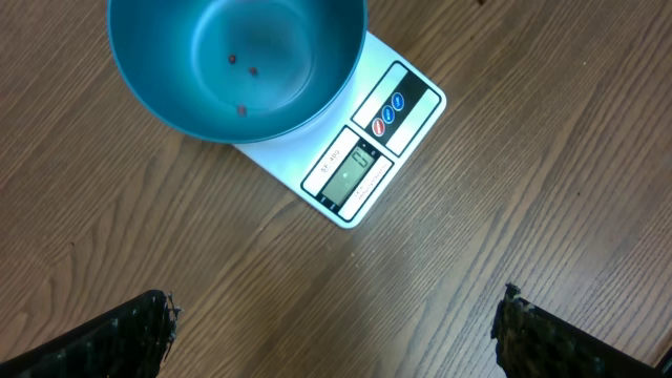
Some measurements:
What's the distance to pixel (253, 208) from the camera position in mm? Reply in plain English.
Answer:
Relative to the camera, pixel (253, 208) sits at a depth of 316 mm.
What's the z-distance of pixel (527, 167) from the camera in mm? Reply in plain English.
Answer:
Pixel (527, 167) lies at roughly 320 mm from the camera.
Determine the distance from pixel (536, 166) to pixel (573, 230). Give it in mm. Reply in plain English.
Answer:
From pixel (536, 166) to pixel (573, 230) it is 70 mm.
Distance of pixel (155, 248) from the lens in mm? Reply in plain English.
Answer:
The z-distance from the camera to pixel (155, 248) is 314 mm.
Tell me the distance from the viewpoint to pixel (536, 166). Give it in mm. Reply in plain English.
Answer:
Along the camera's viewing axis, pixel (536, 166) is 320 mm out.
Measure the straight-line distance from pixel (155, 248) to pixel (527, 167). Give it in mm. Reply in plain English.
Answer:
The actual distance between pixel (155, 248) and pixel (527, 167) is close to 355 mm.
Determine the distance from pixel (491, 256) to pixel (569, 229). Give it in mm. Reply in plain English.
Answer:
Pixel (491, 256) and pixel (569, 229) are 79 mm apart.
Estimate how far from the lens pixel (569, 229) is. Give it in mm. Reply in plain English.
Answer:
Relative to the camera, pixel (569, 229) sits at a depth of 318 mm.
